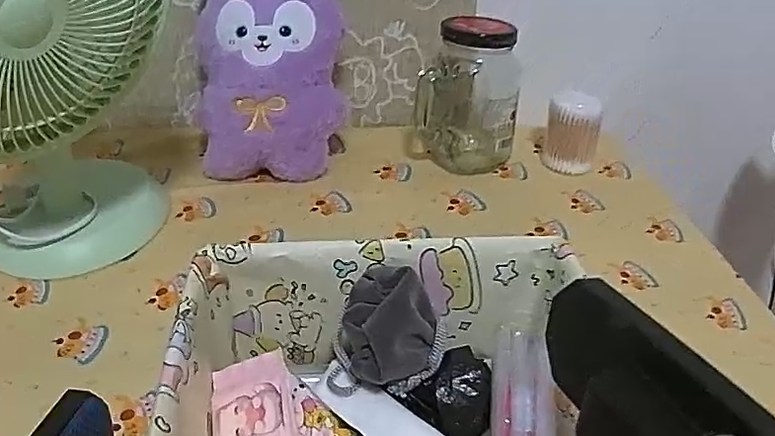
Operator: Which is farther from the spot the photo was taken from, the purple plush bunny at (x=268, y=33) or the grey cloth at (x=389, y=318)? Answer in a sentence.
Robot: Comparing the grey cloth at (x=389, y=318) and the purple plush bunny at (x=268, y=33), the more distant object is the purple plush bunny.
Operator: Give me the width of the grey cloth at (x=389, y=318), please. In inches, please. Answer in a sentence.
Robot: The span of the grey cloth at (x=389, y=318) from edge to edge is 1.9 inches.
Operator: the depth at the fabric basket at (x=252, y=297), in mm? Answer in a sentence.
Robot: Relative to the camera, the fabric basket at (x=252, y=297) sits at a depth of 313 millimetres.
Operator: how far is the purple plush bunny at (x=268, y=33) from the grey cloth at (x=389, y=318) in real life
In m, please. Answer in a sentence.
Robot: Between the grey cloth at (x=389, y=318) and the purple plush bunny at (x=268, y=33), the distance is 0.338 metres.
